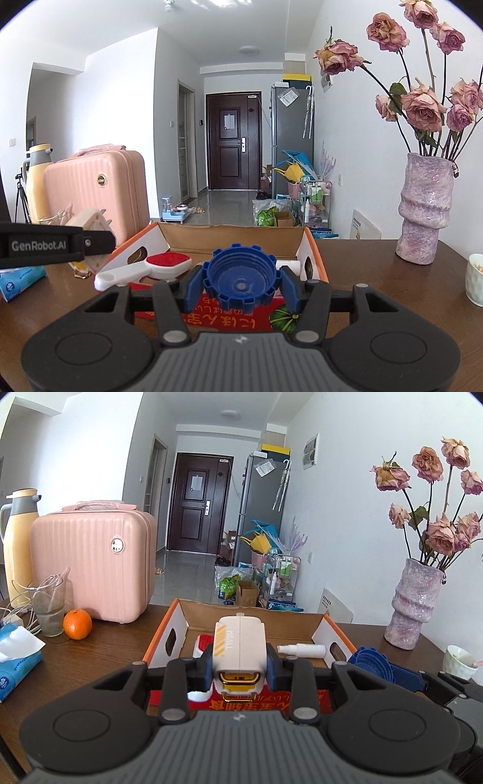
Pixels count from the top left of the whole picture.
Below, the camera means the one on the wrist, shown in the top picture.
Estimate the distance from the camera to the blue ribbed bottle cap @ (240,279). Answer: 14.0 centimeters
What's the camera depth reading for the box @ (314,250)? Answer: 34.1 centimeters
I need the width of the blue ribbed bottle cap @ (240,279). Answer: 4.5 centimeters
